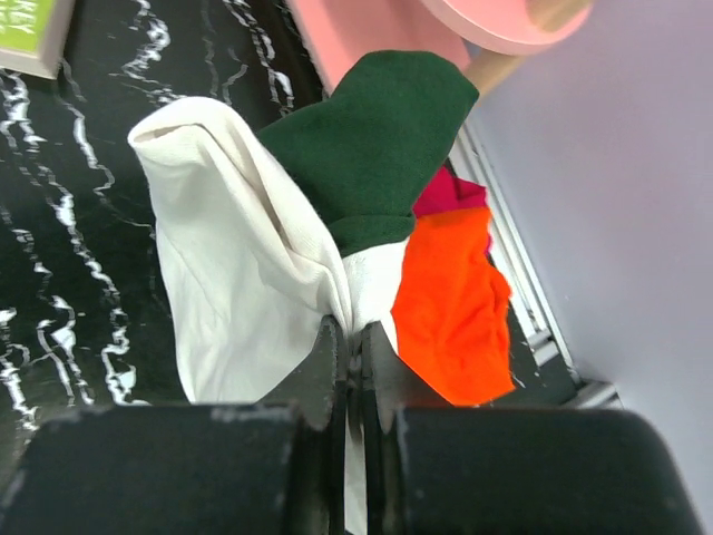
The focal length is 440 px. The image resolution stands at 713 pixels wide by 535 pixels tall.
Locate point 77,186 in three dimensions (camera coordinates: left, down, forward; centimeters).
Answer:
(25.4, -7.6, 38.6)

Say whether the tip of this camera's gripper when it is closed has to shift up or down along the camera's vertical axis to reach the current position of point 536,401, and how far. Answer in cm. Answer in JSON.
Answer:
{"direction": "down", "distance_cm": 13.0}

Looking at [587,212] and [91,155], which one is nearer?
[91,155]

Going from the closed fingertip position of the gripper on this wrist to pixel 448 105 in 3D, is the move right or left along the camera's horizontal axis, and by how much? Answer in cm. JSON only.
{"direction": "right", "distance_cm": 3.7}

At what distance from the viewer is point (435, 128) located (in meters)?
0.17

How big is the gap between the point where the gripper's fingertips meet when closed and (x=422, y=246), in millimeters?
205

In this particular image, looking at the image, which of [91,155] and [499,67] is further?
[91,155]

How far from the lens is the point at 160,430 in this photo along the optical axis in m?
0.03

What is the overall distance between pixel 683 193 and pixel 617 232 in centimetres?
7.9

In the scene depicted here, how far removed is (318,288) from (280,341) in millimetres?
33

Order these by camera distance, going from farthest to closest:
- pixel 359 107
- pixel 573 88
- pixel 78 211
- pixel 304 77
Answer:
1. pixel 304 77
2. pixel 573 88
3. pixel 78 211
4. pixel 359 107

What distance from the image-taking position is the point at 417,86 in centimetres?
16.7

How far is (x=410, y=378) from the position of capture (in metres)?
0.09

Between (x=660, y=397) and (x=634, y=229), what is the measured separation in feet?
0.66

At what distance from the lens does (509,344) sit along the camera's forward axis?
0.50 meters

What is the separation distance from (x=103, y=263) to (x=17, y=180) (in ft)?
0.33

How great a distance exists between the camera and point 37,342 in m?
0.36

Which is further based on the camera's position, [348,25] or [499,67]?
[348,25]

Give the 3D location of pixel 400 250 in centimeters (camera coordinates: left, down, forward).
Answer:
(-1.4, -0.8, 15.2)

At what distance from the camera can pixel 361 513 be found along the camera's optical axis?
10.1 cm

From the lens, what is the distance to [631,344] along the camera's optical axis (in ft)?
1.60

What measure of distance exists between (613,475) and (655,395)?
1.858 feet

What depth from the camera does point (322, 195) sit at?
0.505ft

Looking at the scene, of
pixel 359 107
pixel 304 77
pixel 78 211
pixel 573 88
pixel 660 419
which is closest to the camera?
pixel 359 107

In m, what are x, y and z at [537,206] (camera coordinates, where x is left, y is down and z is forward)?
(-0.214, -0.079, 0.528)

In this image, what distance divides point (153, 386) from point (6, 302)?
0.450 feet

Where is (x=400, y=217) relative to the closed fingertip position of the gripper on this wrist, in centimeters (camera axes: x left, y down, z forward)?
(-1.6, -3.9, 0.5)
